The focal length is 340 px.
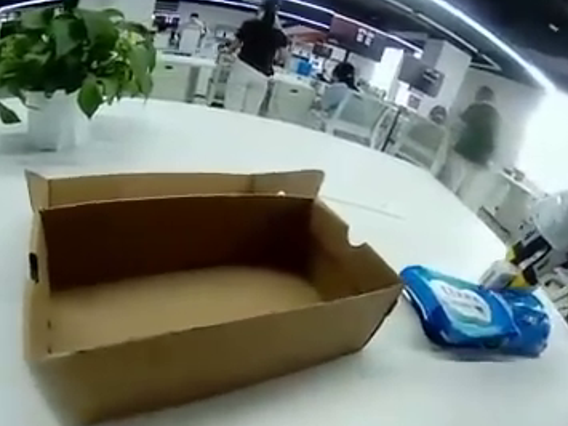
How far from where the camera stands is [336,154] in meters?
0.973

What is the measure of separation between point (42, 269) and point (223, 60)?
2847 millimetres

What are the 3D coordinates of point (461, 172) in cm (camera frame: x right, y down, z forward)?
(174.2, -48.8, 302.0)

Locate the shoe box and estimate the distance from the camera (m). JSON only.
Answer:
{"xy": [194, 293], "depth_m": 0.316}

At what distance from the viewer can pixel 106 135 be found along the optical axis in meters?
0.661

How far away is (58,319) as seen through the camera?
23.7cm

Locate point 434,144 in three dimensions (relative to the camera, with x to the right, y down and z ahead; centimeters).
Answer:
(141.8, -71.0, 297.4)

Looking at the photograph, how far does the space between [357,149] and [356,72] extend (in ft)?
6.414

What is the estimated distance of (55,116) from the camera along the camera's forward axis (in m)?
0.502

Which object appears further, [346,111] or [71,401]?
[346,111]

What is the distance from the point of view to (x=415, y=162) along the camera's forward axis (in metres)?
3.124

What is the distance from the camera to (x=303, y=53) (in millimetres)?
5172

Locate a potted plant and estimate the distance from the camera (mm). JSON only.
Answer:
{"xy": [58, 61], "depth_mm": 423}

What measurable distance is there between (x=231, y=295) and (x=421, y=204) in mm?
655

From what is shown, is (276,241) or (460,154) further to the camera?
(460,154)

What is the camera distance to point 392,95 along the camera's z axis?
3442mm

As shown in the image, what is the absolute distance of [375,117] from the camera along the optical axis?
2577 millimetres

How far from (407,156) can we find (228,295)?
10.442 feet

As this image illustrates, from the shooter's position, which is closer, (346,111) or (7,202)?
(7,202)

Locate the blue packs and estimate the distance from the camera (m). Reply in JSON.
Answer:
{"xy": [477, 313], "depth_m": 0.375}
